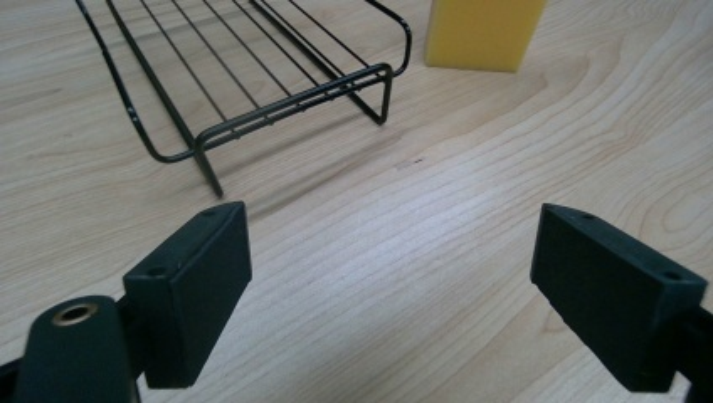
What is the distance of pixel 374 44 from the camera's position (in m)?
0.286

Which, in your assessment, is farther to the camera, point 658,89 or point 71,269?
point 658,89

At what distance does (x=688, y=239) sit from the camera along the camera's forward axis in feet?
0.630

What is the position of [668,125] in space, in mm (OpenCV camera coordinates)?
(211, -52, 245)

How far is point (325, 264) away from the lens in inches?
6.88

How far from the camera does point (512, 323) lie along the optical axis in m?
0.162

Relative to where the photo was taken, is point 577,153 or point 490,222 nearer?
point 490,222

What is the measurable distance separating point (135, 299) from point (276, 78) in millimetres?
220

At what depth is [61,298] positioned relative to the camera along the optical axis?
15.9 cm

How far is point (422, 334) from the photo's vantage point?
15.8 cm

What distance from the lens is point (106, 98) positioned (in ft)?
0.774

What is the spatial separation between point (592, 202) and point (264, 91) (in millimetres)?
213

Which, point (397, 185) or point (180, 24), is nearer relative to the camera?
point (397, 185)

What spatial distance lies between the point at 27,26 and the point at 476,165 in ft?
1.147

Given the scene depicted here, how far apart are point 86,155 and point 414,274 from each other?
0.195 meters

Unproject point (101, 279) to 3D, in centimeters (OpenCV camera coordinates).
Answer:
(-11.6, 3.5, 16.5)

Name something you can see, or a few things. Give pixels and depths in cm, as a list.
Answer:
- sponge (483, 32): 24.9 cm
- rack (253, 76): 25.5 cm

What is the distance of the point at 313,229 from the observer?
186 mm
